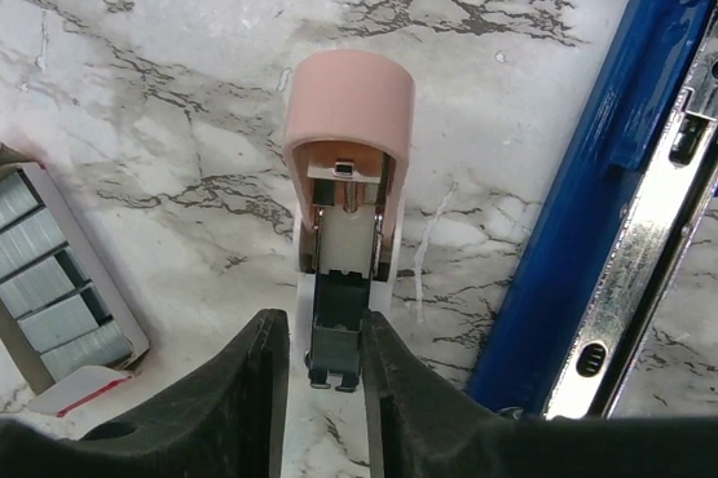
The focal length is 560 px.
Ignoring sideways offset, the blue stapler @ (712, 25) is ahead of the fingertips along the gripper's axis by 1.1 in.
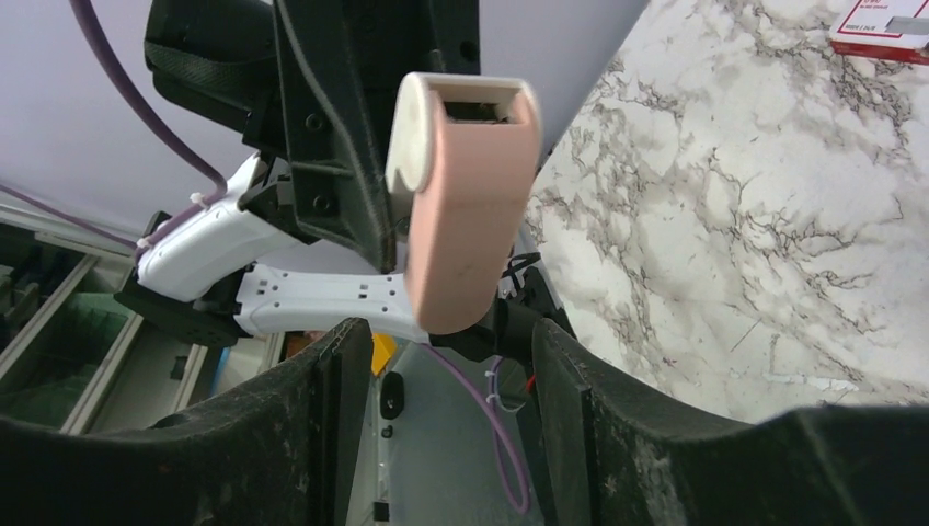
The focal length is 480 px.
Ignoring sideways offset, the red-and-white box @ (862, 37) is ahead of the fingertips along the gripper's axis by 8.9 in.
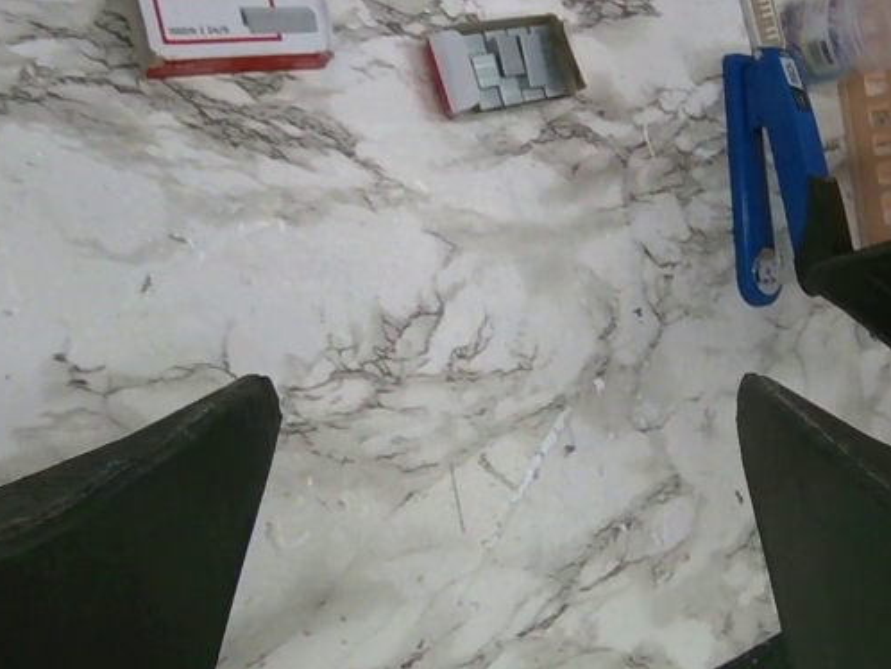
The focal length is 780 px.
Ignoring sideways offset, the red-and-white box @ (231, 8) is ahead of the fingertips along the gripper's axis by 7.0 in.
